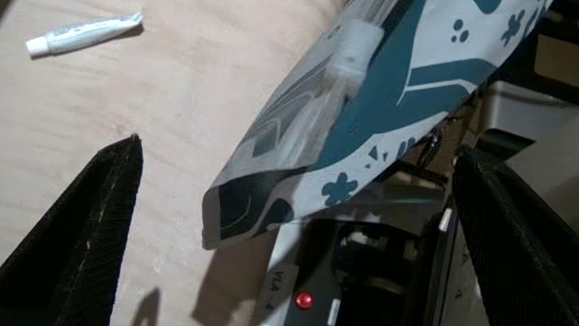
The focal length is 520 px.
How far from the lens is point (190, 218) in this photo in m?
0.300

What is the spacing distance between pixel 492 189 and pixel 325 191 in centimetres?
7.1

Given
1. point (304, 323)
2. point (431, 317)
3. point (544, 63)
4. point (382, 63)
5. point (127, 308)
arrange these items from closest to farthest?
point (382, 63), point (127, 308), point (431, 317), point (544, 63), point (304, 323)

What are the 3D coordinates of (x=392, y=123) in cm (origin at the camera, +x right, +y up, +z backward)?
(3.4, 1.3, -18.0)

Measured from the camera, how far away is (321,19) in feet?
1.225

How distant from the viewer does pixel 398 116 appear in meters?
0.180

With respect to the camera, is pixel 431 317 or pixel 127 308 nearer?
pixel 127 308

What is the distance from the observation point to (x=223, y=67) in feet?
1.116

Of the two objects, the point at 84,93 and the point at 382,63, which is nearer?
the point at 382,63

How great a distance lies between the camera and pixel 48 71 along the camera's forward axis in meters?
0.313

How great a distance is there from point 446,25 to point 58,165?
225mm

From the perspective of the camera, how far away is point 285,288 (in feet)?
2.668

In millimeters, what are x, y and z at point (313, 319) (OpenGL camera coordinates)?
(35, -240, -801)

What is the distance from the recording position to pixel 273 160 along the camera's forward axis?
16.8 centimetres

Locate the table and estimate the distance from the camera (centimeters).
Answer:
(78, 143), 30.0 centimeters

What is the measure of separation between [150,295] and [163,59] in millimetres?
148

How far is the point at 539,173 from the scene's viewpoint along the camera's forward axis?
359mm

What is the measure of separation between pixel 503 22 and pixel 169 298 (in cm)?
21.0
